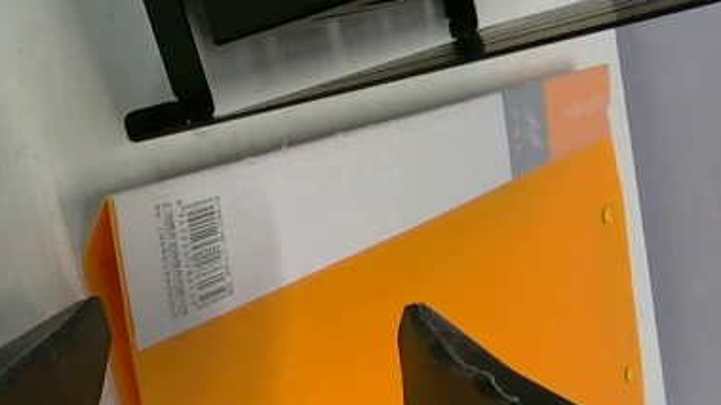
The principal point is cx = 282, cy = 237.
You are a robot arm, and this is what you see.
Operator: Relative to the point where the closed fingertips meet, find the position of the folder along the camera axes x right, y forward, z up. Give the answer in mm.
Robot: (0, 43, 5)
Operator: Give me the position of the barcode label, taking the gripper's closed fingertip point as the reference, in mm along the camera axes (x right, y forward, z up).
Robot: (-15, 25, 19)
